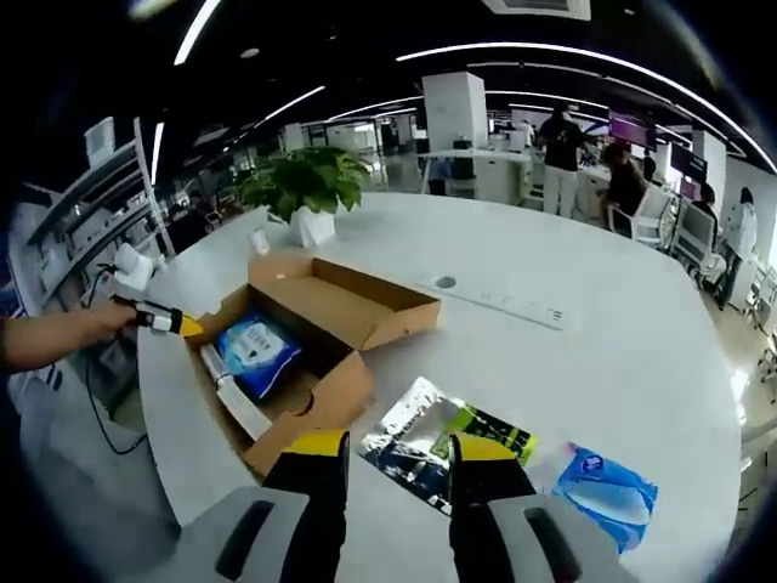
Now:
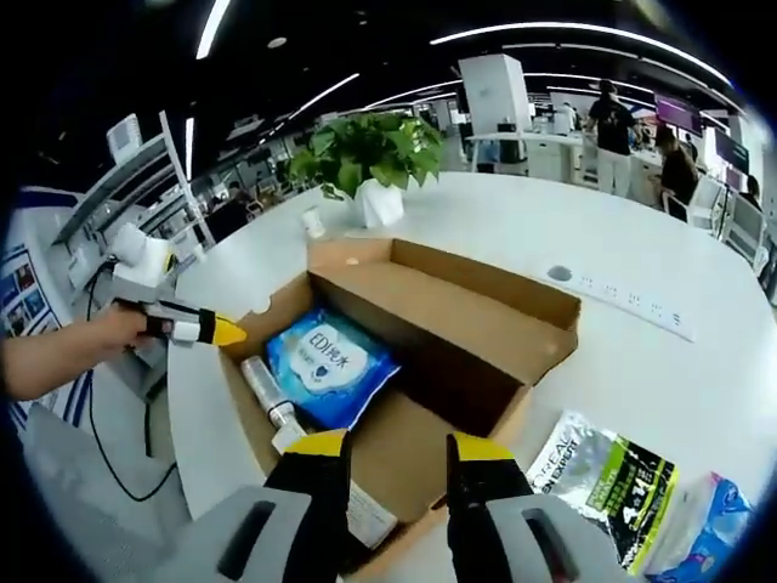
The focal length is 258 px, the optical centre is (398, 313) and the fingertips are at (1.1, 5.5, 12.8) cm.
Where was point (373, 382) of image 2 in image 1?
[283, 358]
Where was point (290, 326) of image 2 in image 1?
[234, 324]
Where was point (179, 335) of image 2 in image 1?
[156, 326]
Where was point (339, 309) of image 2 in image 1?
[268, 312]
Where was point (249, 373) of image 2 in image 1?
[204, 355]
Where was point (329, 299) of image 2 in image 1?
[262, 304]
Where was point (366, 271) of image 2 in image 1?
[288, 284]
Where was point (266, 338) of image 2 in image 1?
[217, 332]
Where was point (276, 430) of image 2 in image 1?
[217, 389]
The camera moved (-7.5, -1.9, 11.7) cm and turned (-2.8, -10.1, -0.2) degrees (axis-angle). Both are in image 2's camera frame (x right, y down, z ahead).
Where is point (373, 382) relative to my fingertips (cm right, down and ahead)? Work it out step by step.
In image 1: (283, 358)
Lens distortion: too large to triangulate
Estimated depth ≈ 23.5 cm
Right of the camera ≈ -2.3 cm
Down from the camera ≈ 6.5 cm
From the fingertips = (right, down, depth) - fingertips = (-2.3, 6.5, 23.5) - (1.1, 5.5, 12.8) = (-3.4, 1.0, 10.7) cm
Is that point where the fingertips would close? no
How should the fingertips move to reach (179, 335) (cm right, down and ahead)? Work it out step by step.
In image 1: (156, 326)
Lens distortion: too large to triangulate
Estimated depth ≈ 20.6 cm
Right of the camera ≈ -24.2 cm
Down from the camera ≈ 2.4 cm
From the fingertips = (right, down, depth) - fingertips = (-24.2, 2.4, 20.6) - (1.1, 5.5, 12.8) = (-25.3, -3.1, 7.8) cm
Is that point where the fingertips would close? no
